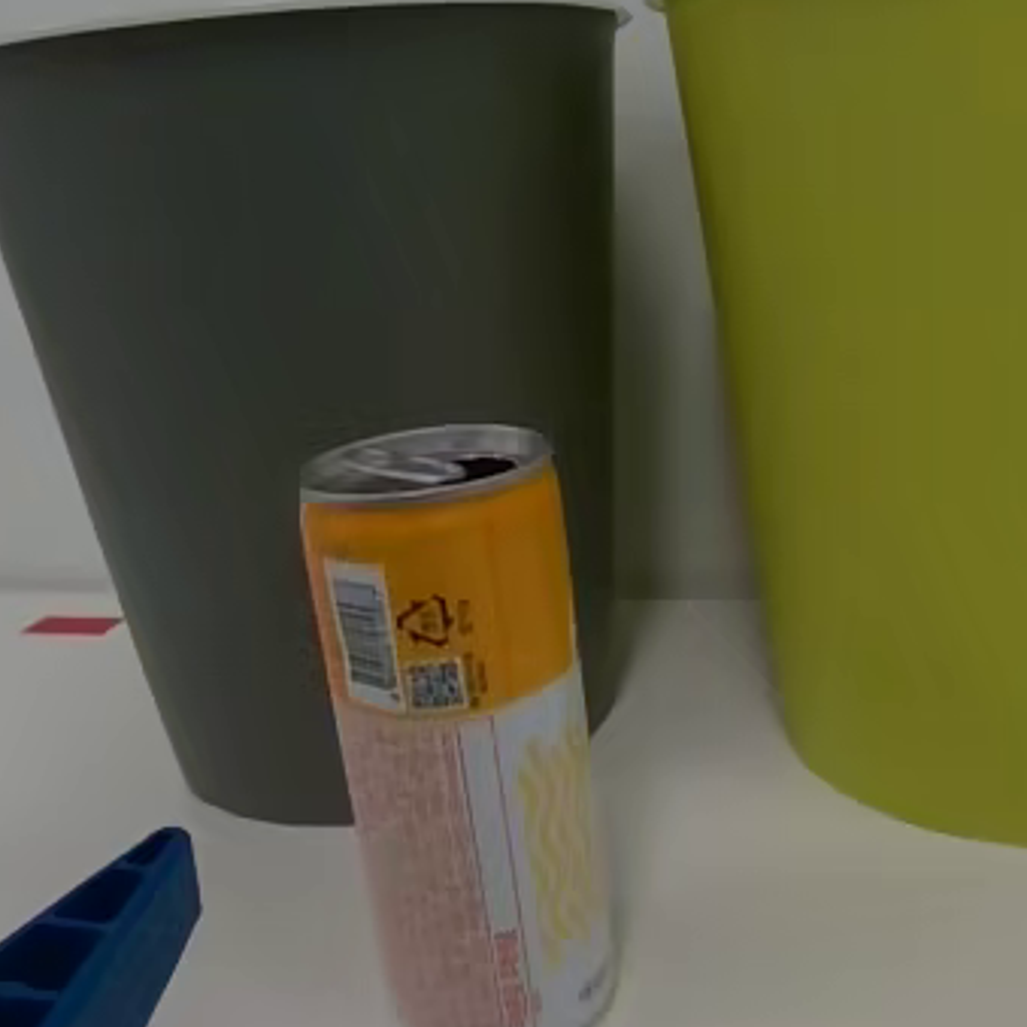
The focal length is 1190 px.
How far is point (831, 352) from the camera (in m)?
0.301
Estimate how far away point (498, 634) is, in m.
0.230
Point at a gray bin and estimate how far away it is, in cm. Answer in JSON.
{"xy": [198, 265], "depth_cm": 29.4}
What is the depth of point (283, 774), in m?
0.361
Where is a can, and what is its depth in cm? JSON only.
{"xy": [443, 607], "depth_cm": 22.4}
